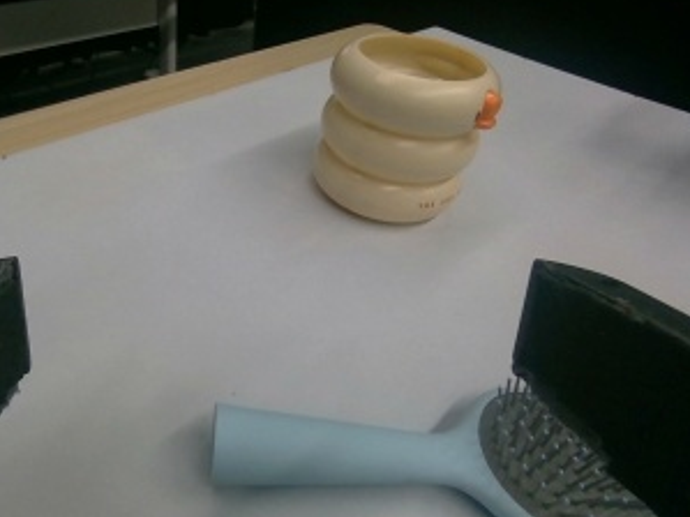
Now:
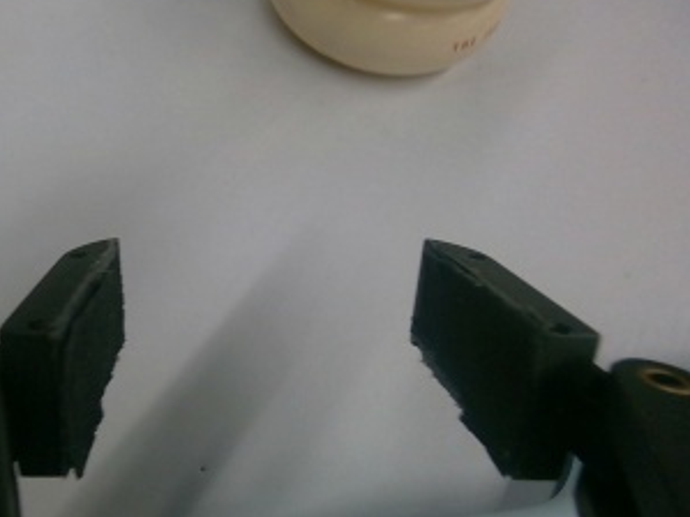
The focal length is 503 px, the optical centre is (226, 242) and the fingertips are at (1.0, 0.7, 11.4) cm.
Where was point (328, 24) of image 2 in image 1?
[345, 188]
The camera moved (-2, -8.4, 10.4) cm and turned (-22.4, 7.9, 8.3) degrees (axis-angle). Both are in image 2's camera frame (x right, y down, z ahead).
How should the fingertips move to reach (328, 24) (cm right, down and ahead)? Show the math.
Match in image 1: (345, 188)
Lens distortion: small
Without the rotation = (345, 188) rotated by (22.4, -7.9, -8.3) degrees = (259, -41)
Disparity in x = 259 - 328 = -69 px
Pixels from centre = 259 - 226 = 33 px
Depth = (focal length * move right - pixels from centre * move ahead) / disparity = (503 * (-2) - 33 * 10.4) / (-69) = (-1006 - 343.2) / (-69) = -1349.2 / (-69) = 19.6 cm
Right of the camera = (x - centre x) * depth / focal length = (328 - 226) * 19.6 / 503 = 4.0 cm
Down from the camera = (y - centre y) * depth / focal length = (24 - 242) * 19.6 / 503 = -8.5 cm
Offset = (right, down, depth) - fingertips = (4.0, -8.5, 19.6) - (1.0, 0.7, 11.4) = (3.0, -9.2, 8.2) cm
Would closing now pinch that exact spot? no
